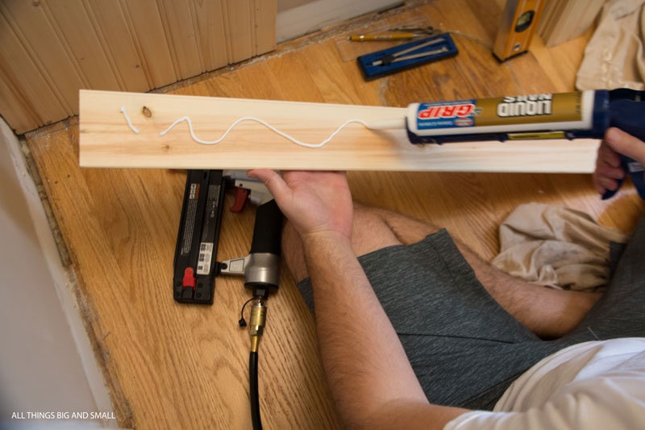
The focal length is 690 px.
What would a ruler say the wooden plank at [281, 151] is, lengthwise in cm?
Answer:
about 65 centimetres
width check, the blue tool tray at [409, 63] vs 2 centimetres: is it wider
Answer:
yes
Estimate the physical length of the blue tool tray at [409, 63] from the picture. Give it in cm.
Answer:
about 16 centimetres
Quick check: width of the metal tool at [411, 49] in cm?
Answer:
about 2 centimetres
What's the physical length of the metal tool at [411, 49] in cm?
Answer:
about 13 centimetres
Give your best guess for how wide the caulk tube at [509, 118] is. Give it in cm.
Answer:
about 5 centimetres
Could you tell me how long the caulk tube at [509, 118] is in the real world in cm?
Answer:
about 23 centimetres
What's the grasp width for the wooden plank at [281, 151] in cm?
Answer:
about 8 centimetres
